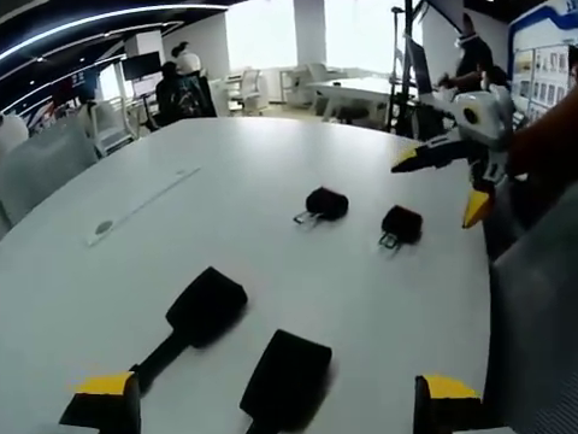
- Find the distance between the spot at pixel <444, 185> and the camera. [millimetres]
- 431 millimetres
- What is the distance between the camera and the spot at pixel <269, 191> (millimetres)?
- 418 millimetres
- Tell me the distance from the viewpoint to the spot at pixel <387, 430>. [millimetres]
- 133 millimetres
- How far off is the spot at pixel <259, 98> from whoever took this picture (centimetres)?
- 427.1 centimetres
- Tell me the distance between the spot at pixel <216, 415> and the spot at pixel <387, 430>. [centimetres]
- 13.7 centimetres
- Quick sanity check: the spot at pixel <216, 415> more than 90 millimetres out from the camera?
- yes
